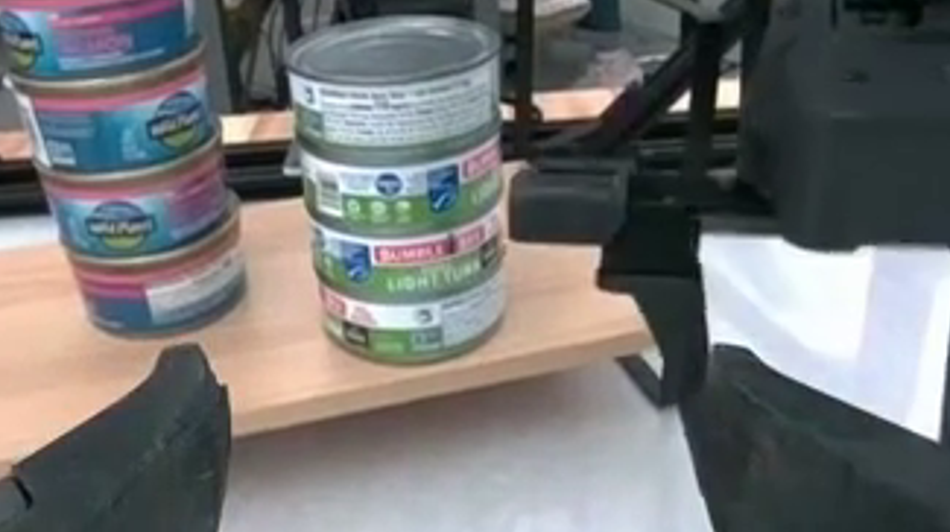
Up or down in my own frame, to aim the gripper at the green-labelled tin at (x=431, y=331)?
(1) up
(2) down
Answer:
(2)
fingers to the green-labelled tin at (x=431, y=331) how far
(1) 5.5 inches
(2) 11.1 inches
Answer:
(2)
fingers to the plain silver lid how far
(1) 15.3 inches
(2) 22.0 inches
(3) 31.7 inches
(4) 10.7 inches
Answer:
(4)
